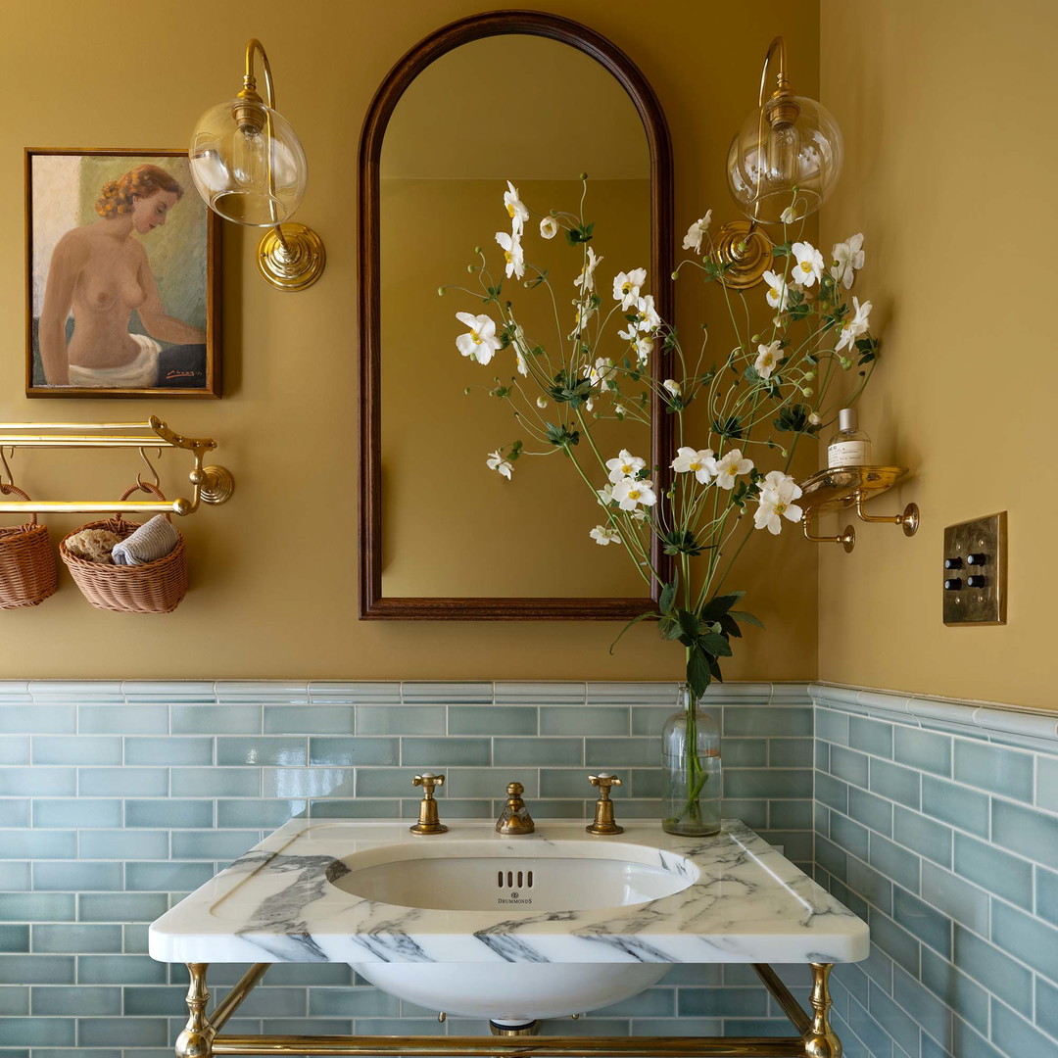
[request] From the camera, how far is the glass vase at (691, 770)? Answer in a sentence.
[reply] The estimated depth of the glass vase at (691, 770) from the camera is 2.18 metres.
[request] Report the point-to-point distance between the brass light switch plate at (976, 571) and the wicker basket at (130, 579). Answer in a sentence.
[reply] Measured in 3D, the distance from the brass light switch plate at (976, 571) to the wicker basket at (130, 579) is 1.18 metres.
[request] Estimate how far from the lens the rolled towel in basket at (146, 543) is. Answer in a sentence.
[reply] The distance between the lens and the rolled towel in basket at (146, 543) is 2.21 metres.
[request] distance from camera to the brass light switch plate? Answer in a sentence.
[reply] The depth of the brass light switch plate is 1.82 metres.
[request] I need the actual distance from the rolled towel in basket at (146, 543) to the glass vase at (691, 770), not the on-screen one. Reply in plain English.
[reply] Straight-line distance, the rolled towel in basket at (146, 543) to the glass vase at (691, 770): 0.85 metres.
[request] Which has more distance from the camera: the surface at (918, 778) or the surface at (308, 620)? Answer in a sentence.
[reply] Checking the surface at (308, 620) against the surface at (918, 778), the farther from the camera turns out to be the surface at (308, 620).
